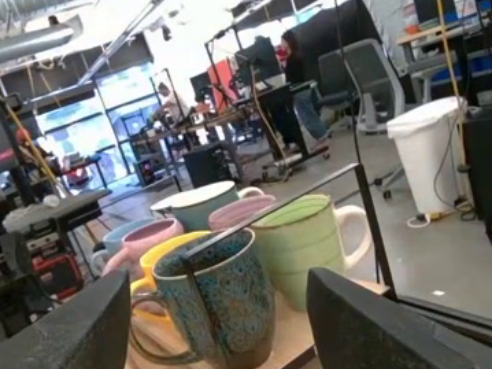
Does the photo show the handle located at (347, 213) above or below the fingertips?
above
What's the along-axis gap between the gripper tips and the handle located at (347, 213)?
33.2 centimeters
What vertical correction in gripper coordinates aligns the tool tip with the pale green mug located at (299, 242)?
down 12.5 centimeters
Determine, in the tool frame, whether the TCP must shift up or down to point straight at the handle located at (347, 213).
down
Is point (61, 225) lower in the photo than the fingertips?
no
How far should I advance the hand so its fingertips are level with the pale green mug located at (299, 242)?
29.4 centimeters
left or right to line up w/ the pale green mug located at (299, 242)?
right
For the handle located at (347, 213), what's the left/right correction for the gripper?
right 15.9 centimeters
